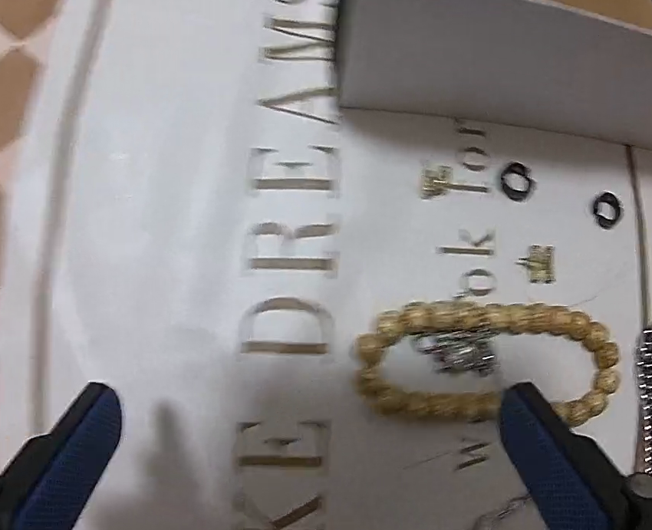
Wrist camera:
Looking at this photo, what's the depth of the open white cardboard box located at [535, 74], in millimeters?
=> 126 mm
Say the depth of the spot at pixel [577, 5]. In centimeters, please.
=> 17.4 cm
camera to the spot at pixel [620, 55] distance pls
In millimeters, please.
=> 106 mm
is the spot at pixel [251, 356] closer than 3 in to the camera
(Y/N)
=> N
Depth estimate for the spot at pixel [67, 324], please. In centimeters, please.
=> 14.4 cm
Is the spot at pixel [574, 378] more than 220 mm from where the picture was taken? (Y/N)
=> N
